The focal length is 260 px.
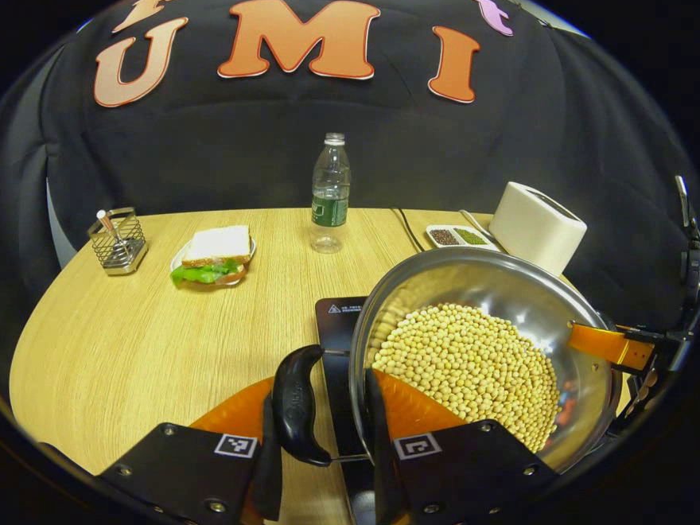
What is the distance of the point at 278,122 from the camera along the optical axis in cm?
49.3

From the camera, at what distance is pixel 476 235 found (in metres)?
0.53

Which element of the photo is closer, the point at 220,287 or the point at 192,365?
the point at 192,365

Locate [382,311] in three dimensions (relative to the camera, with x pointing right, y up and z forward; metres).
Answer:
(0.025, -0.042, 0.188)

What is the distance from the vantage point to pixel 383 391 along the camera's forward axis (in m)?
0.12

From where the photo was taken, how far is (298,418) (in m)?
0.09

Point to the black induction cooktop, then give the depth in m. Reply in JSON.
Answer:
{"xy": [336, 324], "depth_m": 0.259}

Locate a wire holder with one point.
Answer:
(118, 241)

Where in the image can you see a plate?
(251, 249)

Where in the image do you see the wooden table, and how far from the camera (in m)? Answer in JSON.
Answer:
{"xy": [134, 349], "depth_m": 0.223}

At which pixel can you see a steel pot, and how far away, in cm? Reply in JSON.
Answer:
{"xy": [499, 285], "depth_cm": 25.5}

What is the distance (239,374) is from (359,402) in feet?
0.65

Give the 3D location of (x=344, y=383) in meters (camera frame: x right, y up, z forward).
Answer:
(-0.003, -0.115, 0.190)

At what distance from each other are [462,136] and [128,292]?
2.846 feet

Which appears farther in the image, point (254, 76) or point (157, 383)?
point (254, 76)

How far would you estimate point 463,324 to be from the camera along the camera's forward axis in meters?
0.24

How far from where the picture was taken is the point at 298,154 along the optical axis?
56.4cm

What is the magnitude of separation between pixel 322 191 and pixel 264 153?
28.8cm

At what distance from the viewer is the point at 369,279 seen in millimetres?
408

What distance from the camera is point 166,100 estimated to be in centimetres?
36.4

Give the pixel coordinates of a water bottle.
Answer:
[329, 193]

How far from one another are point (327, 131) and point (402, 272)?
19.55 inches

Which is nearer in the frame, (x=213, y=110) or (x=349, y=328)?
(x=349, y=328)
